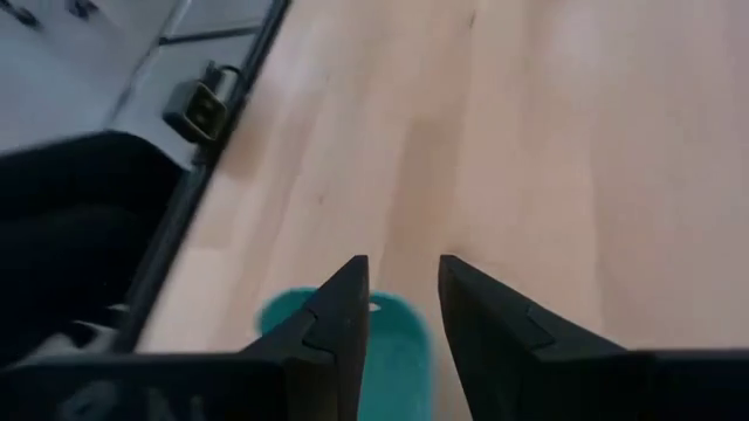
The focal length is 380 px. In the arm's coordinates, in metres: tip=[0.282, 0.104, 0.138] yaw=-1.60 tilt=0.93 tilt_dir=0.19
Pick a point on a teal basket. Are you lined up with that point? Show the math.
Teal basket: at (396, 384)
Where the gripper would land if lowered vertically: (458, 362)
Gap right in the picture ~ -0.032 m
Gap up in the picture ~ -0.016 m
Picture right, in the arm's axes = (cos(yaw), sin(yaw)) = (cos(-1.60), sin(-1.60)) = (-0.029, -1.000)
Picture up, in the arm's axes = (-sin(yaw), cos(yaw)) = (1.000, -0.029)
Move = gap right * picture right + gap up * picture up = -0.032 * (-0.029, -1.000) + (-0.016) * (1.000, -0.029) = (-0.015, 0.032) m
Target = tip + move = (0.282, 0.104) + (-0.015, 0.032) = (0.267, 0.136) m
Distance to move = sqrt((-0.015)**2 + 0.032**2) = 0.035 m
Lined up (within 0.02 m)? 0.035 >= 0.02, so no
